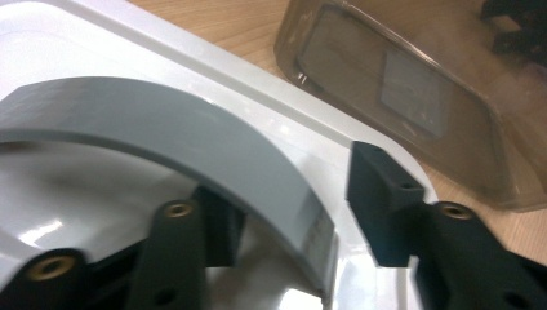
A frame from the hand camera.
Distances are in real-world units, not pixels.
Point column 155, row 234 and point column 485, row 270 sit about 6.6 cm from each other.
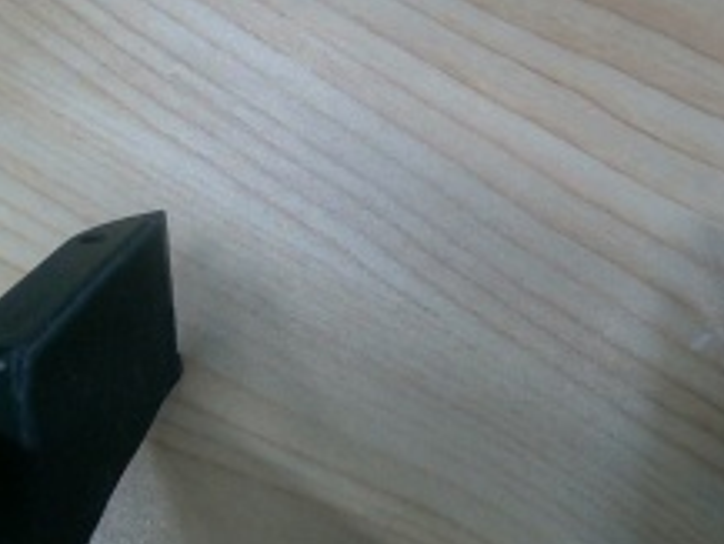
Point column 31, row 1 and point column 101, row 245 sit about 7.9 cm from each other.
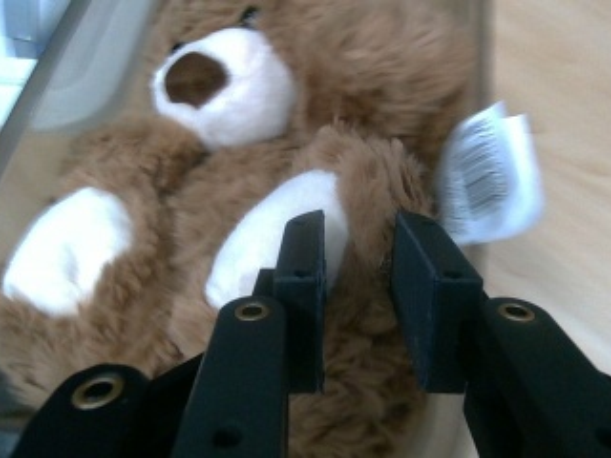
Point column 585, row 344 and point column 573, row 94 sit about 17.1 cm from each other.
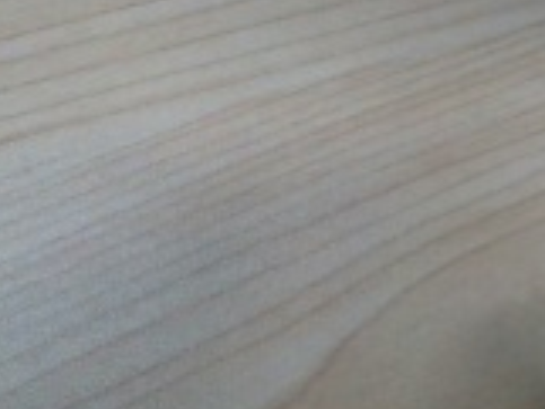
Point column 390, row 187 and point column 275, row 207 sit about 1.9 cm from each other.
